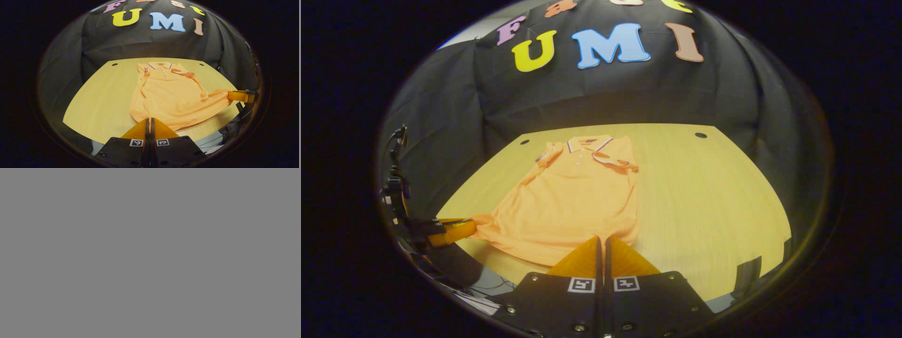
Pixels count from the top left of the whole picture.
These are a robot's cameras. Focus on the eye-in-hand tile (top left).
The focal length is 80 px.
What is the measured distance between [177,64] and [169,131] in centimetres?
57.3

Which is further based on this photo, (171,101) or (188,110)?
(171,101)

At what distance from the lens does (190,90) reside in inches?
12.40

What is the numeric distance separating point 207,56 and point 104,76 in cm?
104.4

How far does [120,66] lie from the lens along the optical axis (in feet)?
1.93

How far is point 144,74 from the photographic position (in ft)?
1.38

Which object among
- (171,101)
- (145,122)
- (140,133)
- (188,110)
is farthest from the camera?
(171,101)

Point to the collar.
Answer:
(160, 65)

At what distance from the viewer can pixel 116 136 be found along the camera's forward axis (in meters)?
0.16

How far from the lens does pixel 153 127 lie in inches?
4.10

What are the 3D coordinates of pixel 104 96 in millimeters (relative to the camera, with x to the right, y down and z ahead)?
(-210, 56, 298)

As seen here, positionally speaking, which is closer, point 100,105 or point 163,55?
point 100,105

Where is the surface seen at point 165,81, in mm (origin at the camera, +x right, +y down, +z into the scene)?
(79, -23, 373)

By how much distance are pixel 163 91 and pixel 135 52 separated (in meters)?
0.61

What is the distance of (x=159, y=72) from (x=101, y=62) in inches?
30.05

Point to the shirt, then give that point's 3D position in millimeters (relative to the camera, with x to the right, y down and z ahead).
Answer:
(170, 93), at (91, 35, 308)

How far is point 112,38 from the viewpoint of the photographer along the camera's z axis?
0.57 m

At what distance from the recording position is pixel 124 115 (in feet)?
0.75

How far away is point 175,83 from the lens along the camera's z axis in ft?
1.20
